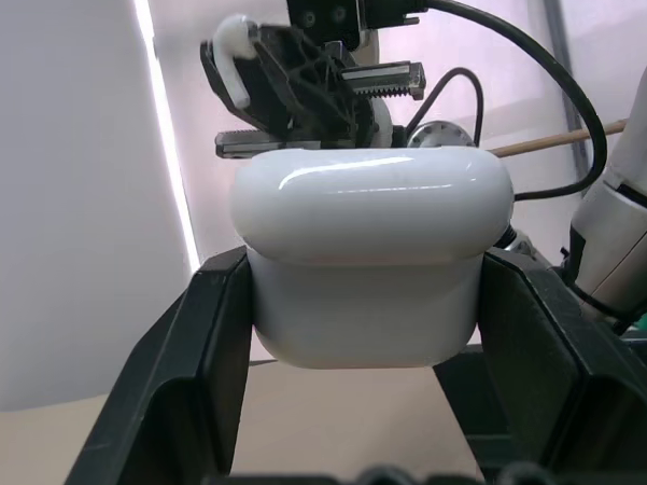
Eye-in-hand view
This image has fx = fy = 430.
Of the point at column 406, row 326 and the point at column 572, row 283, the one farther from the camera is the point at column 572, row 283.
Taking depth into account, the point at column 406, row 326 and the point at column 519, row 37 are 23.4 centimetres apart.
Of the point at column 560, row 306 and the point at column 640, row 276, the one in front from the camera's view is the point at column 560, row 306.
The depth of the point at column 519, row 37 is 25.0 centimetres.
